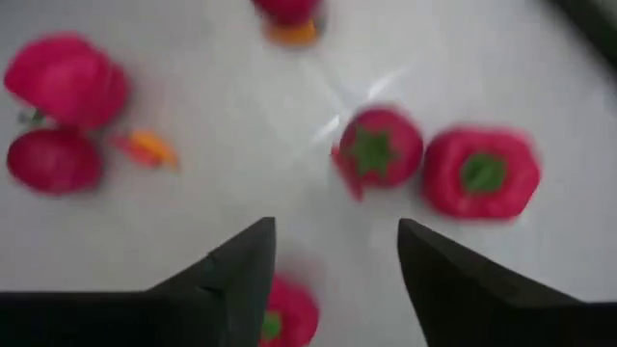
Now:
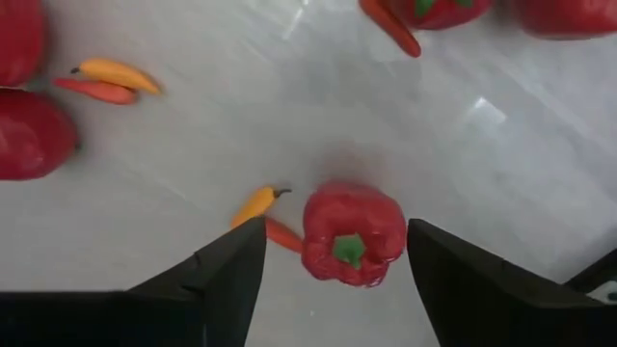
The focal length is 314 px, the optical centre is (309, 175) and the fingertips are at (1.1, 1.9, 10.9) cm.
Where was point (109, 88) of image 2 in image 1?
[142, 152]
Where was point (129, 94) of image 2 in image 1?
[154, 160]
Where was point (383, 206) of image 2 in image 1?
[303, 298]
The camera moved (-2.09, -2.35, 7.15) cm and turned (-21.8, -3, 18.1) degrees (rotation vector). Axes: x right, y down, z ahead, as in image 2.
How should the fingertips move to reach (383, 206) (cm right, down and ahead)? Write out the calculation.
In image 1: (303, 298)
Lens distortion: small
Corrected for the turn = (303, 298) rotated by (21.8, 3, -18.1) degrees = (337, 168)
Parallax in x = 337 - 383 = -46 px
Pixels from centre = 337 - 309 = 28 px
Depth = (focal length · move right - pixels from centre · move ahead) / parallax = (314 · (-2.09) - 28 · 7.15) / (-46) = (-656.26 - 200.2) / (-46) = -856.46 / (-46) = 18.6 cm
Right of the camera = (x - centre x) · depth / focal length = (383 - 309) · 18.6 / 314 = 4.4 cm
Down from the camera = (y - centre y) · depth / focal length = (206 - 175) · 18.6 / 314 = 1.8 cm
Offset = (right, down, depth) - fingertips = (4.4, 1.8, 18.6) - (1.1, 1.9, 10.9) = (3.3, -0.1, 7.7) cm
Is that point where the fingertips would close? no
